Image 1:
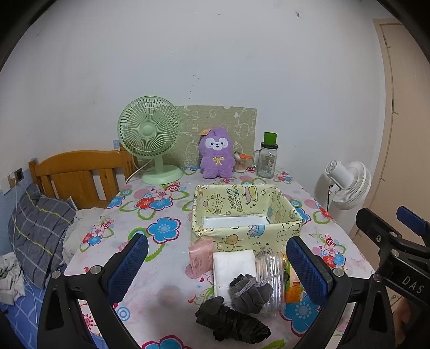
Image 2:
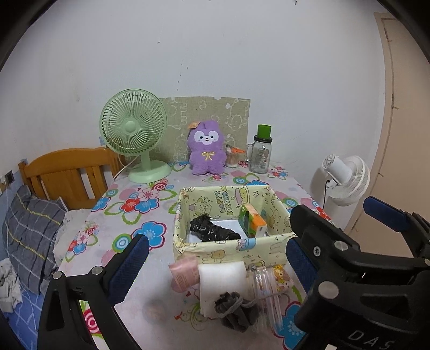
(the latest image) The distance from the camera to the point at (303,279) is 0.073 m.
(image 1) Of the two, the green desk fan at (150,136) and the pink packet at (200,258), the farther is the green desk fan.
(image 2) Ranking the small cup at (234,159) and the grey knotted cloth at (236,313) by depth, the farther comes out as the small cup.
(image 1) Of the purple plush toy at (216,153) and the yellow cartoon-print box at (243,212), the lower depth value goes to the yellow cartoon-print box.
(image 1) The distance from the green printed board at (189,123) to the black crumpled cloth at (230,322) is 0.707 m.
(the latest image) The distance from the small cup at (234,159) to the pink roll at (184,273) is 0.523 m.
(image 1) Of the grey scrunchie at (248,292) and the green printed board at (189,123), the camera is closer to the grey scrunchie.
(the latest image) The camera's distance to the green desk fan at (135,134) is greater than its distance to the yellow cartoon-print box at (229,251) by 0.204 m.
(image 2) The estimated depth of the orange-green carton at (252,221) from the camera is 0.312 m.
